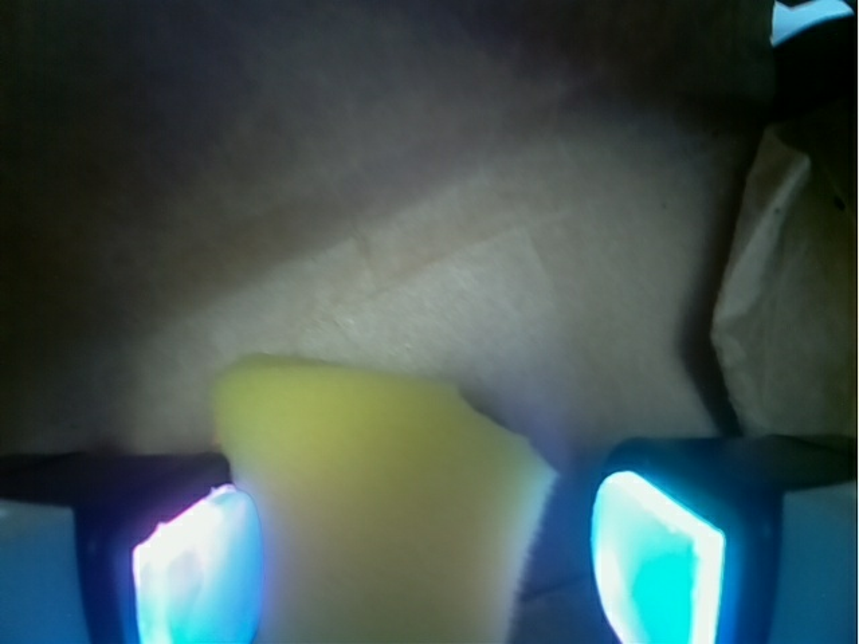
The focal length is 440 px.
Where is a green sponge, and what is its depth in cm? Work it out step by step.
Pixel: (400, 502)
Edge pixels: (255, 499), (545, 499)
Apparent size = 545 − 255 = 290 px
Actual size ≈ 5.1 cm
Distance = focal length × actual size ÷ apparent size = 440 × 5.1 ÷ 290 = 7.7 cm
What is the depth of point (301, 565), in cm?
7.5
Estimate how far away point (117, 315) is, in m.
0.078
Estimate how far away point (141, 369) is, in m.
0.079
